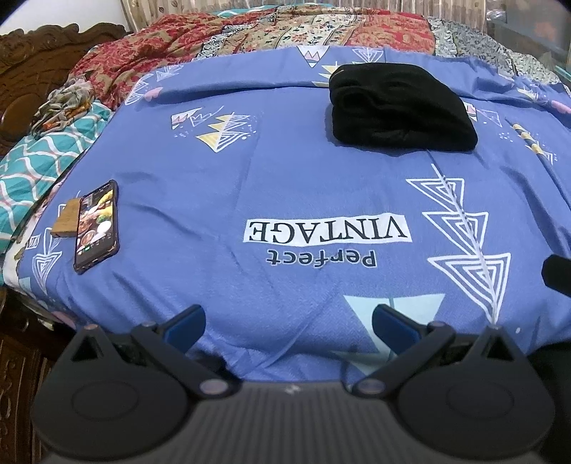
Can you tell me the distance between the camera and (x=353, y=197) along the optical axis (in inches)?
11.30

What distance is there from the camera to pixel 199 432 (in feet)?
0.140

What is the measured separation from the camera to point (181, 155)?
0.376 metres

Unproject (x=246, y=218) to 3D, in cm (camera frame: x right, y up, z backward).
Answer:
(-4.9, 3.1, -28.3)

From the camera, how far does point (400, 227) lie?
0.827 ft

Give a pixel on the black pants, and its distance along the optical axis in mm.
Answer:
[400,111], 298 mm

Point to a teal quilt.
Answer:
(32, 175)

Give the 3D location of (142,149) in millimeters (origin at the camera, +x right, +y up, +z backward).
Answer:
(-283, 185, -420)

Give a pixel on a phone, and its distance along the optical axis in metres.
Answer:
(96, 225), 0.297 metres

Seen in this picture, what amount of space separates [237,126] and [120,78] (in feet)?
2.019

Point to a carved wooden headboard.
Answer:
[43,50]

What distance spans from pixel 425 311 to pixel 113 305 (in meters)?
0.297

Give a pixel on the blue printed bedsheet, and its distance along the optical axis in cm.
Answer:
(286, 186), 31.0 cm

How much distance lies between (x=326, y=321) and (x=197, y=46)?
89.9 cm

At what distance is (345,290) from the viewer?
0.707 ft

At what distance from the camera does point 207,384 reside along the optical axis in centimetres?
6.0

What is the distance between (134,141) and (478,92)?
0.787m

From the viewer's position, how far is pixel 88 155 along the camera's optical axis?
18.82 inches

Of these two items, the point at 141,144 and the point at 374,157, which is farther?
the point at 141,144

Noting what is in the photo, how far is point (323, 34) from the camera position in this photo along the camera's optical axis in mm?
532

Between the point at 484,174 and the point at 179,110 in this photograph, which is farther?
the point at 179,110

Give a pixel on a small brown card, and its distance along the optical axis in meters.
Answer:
(68, 216), 0.330 meters

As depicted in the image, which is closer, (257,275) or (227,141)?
(257,275)
